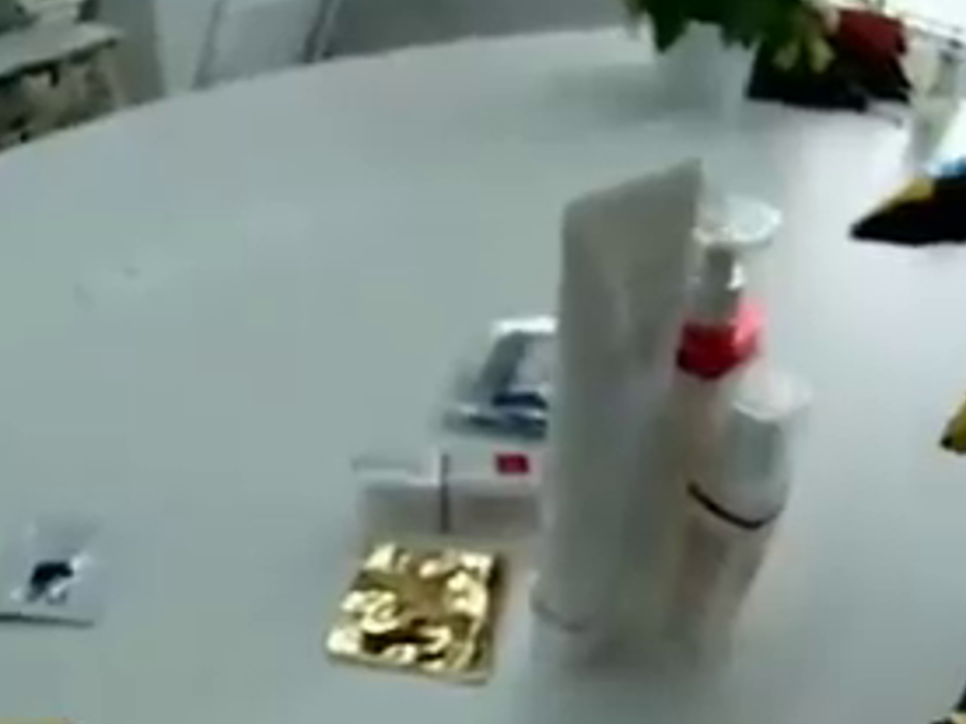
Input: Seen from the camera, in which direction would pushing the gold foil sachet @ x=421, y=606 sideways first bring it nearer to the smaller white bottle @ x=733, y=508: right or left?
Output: right
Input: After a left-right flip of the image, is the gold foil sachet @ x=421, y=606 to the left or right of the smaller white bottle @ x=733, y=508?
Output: right
